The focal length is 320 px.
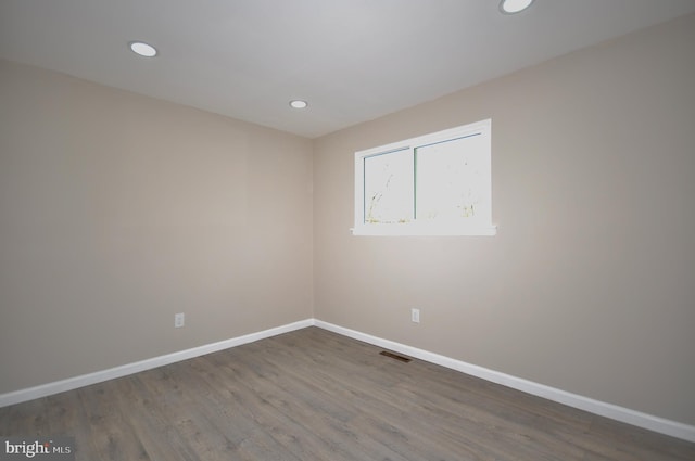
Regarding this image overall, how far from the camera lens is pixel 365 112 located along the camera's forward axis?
3324 mm

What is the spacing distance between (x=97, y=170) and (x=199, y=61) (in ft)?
4.10

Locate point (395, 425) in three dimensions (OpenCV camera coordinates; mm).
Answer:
(305, 1233, 2029)

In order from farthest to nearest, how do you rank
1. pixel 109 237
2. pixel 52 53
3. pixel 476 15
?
pixel 109 237, pixel 52 53, pixel 476 15

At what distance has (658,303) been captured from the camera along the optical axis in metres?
1.93

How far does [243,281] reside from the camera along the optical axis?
354cm

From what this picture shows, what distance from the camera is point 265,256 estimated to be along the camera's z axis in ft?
12.3

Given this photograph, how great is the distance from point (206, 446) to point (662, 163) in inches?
124

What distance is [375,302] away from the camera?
3.51m

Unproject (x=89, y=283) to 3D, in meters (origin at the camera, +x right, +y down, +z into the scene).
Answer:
(-2.07, 0.43, 2.58)

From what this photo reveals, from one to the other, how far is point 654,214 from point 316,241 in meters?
3.21

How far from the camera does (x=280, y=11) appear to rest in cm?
181

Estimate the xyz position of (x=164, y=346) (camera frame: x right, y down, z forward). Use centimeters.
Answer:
(-169, 107, 297)

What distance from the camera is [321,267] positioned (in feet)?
13.6

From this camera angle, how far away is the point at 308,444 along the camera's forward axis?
6.10ft

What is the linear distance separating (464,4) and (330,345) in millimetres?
3114

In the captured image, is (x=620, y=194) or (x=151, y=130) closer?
(x=620, y=194)

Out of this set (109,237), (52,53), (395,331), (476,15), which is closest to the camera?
(476,15)

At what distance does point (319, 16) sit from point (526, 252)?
2.14 meters

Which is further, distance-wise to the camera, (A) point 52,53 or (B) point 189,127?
(B) point 189,127

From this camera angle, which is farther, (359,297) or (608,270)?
(359,297)

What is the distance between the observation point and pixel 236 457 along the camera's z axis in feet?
5.73

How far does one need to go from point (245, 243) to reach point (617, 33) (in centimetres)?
349
